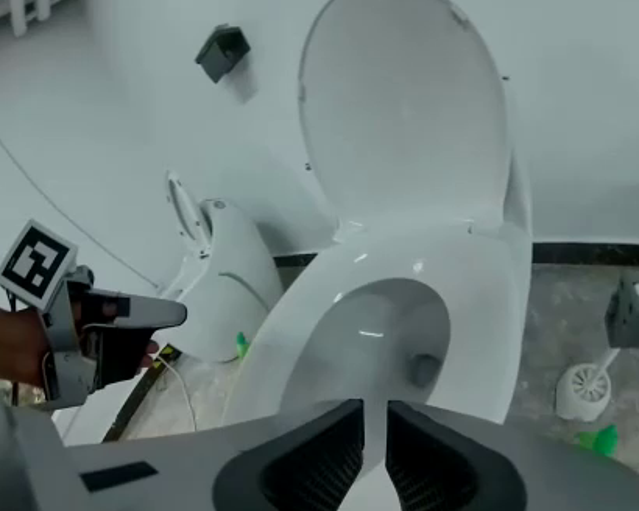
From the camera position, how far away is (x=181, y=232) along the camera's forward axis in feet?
3.913

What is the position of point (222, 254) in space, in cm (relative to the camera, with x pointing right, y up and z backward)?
(-40.3, 0.8, -97.5)

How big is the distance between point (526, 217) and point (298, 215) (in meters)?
0.981

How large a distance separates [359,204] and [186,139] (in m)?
1.268

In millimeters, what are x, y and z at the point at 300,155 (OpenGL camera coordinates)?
(-84, 392, -913)

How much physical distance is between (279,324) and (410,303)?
0.234 metres

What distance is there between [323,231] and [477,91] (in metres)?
0.917

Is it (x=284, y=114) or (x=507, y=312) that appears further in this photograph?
(x=284, y=114)

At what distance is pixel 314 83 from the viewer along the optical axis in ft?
1.285

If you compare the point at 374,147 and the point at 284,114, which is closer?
the point at 374,147

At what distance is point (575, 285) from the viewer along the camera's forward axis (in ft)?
1.489

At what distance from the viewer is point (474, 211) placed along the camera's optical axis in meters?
0.312

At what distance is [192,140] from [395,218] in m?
1.285

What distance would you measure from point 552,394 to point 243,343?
905mm

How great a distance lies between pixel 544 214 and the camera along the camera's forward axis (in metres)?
0.502

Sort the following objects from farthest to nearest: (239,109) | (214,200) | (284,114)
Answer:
(214,200) → (239,109) → (284,114)

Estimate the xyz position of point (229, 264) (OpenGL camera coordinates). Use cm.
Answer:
(-37.6, -3.1, -98.9)

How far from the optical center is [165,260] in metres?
1.547

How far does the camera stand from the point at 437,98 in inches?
11.01

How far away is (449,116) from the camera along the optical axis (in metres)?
0.280

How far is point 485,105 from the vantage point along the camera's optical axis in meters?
0.240

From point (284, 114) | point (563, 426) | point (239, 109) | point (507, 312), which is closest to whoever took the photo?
point (507, 312)

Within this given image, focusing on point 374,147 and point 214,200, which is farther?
point 214,200
